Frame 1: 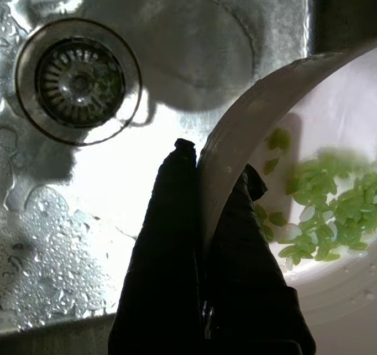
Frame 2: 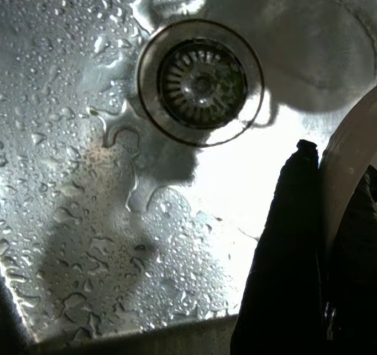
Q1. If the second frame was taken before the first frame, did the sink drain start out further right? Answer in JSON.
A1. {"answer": "yes"}

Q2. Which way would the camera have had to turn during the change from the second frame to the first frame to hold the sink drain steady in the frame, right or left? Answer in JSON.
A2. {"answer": "left"}

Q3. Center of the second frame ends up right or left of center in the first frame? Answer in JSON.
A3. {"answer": "left"}

